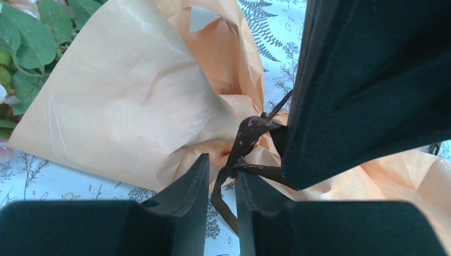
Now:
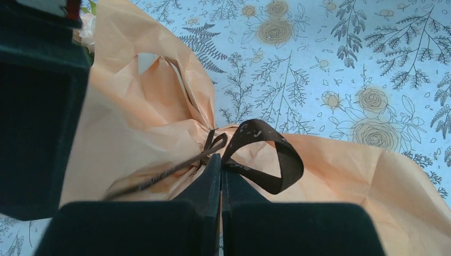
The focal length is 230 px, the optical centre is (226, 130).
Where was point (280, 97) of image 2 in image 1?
hidden
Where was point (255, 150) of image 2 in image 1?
hidden
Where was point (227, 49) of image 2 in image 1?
[283, 36]
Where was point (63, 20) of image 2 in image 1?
moved
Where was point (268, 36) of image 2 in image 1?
hidden
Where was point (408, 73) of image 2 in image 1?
out of view
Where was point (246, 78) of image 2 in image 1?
hidden
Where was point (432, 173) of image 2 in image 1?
out of view
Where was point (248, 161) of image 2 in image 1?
hidden
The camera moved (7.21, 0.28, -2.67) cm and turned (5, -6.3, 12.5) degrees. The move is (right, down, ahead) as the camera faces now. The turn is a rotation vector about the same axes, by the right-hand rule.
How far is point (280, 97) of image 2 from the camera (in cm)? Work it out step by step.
Match in image 1: hidden, so can't triangulate
Estimated depth ≈ 25.1 cm
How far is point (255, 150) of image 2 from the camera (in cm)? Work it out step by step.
Match in image 1: hidden, so can't triangulate
Estimated depth ≈ 17.8 cm
